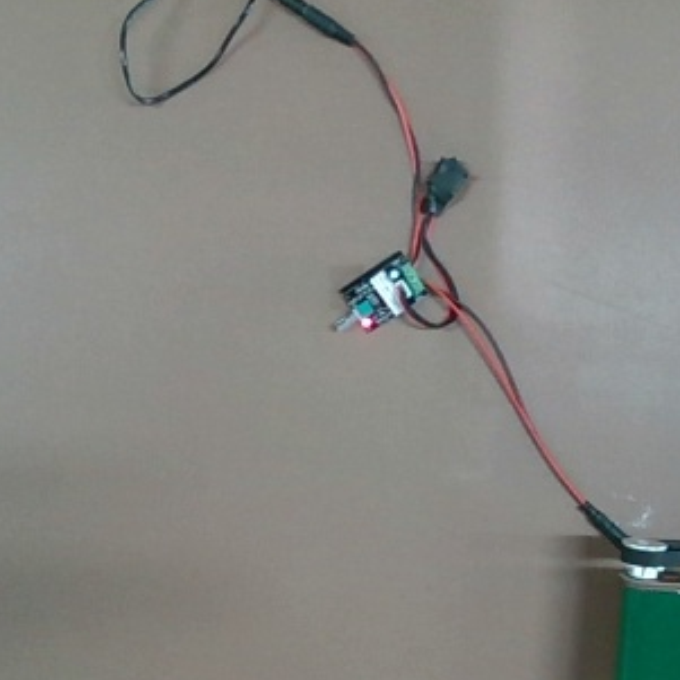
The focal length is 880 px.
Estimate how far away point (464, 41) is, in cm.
59.2
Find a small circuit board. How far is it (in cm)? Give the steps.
Position in the image: (391, 285)
Edge pixels: (335, 324), (417, 272)
Size in the image = √((417 − 335)² + (324 − 272)²) = 97 px
Real size ≈ 6.6 cm
Depth = focal length × real size / size in the image = 880 × 6.6 / 97 = 59.9 cm
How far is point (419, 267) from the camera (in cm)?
59.6
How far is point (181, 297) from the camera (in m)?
0.592
